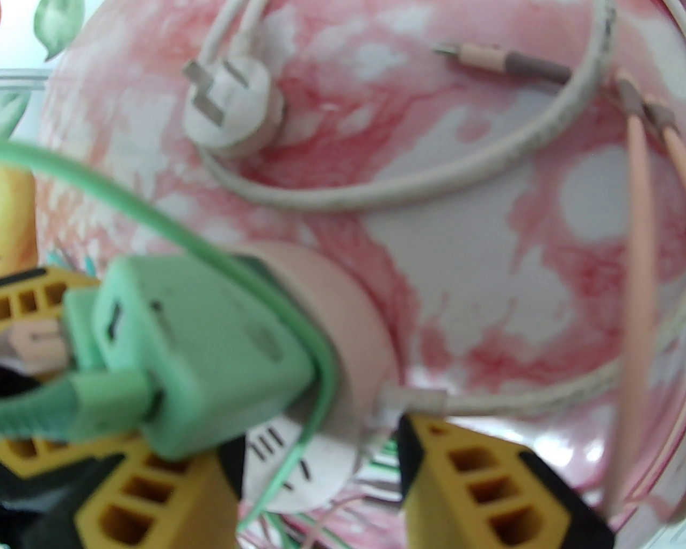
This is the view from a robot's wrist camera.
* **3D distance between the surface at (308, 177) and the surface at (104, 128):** 20 cm.
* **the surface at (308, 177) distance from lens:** 12 cm.
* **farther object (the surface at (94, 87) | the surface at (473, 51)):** The surface at (94, 87).
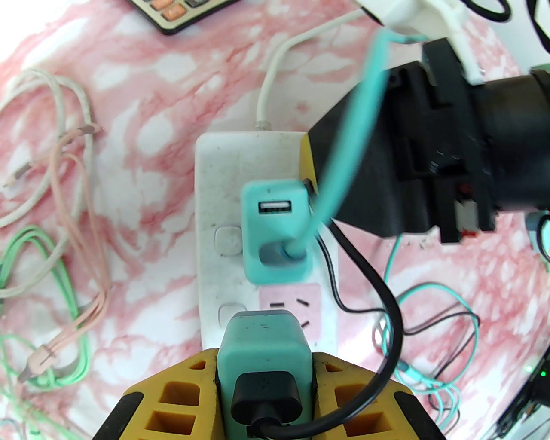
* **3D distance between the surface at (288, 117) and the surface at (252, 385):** 17 cm.
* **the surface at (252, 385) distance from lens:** 6 cm.
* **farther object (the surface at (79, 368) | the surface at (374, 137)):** The surface at (79, 368).
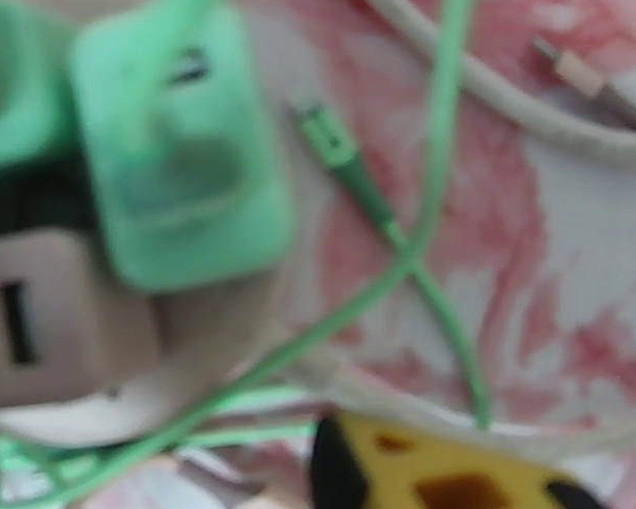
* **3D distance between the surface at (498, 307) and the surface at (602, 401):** 4 cm.
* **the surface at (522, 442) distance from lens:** 17 cm.
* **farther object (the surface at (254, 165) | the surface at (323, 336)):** The surface at (323, 336).
